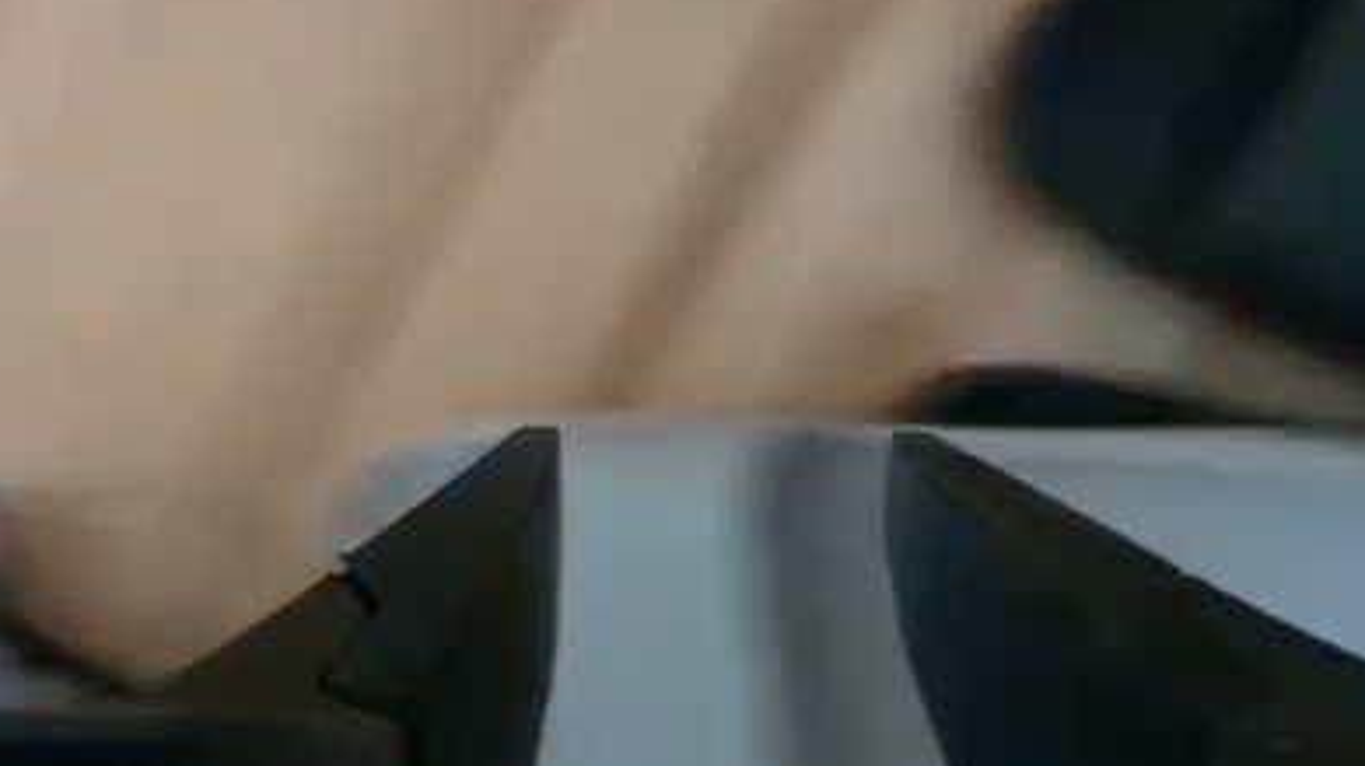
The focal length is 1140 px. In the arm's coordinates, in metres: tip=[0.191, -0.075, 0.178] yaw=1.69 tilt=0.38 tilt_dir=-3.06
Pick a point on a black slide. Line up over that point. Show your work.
Black slide: pixel (1363, 134)
Spot straight below the gripper: (655, 376)
Error right in the image ≈ 0.143 m
Error up in the image ≈ 0.052 m
Image right, in the arm's axes = (cos(yaw), sin(yaw)) = (cos(1.69), sin(1.69)) = (-0.119, 0.993)
Image up, in the arm's axes = (-sin(yaw), cos(yaw)) = (-0.993, -0.119)
Move = error right * image right + error up * image up = 0.143 * (-0.119, 0.993) + 0.052 * (-0.993, -0.119) = (-0.069, 0.136) m
New position = tip + move = (0.191, -0.075) + (-0.069, 0.136) = (0.122, 0.061) m
Distance to move = sqrt((-0.069)^2 + 0.136^2) = 0.153 m
Already lined up (within 0.02 m)? 0.153 >= 0.02, so no
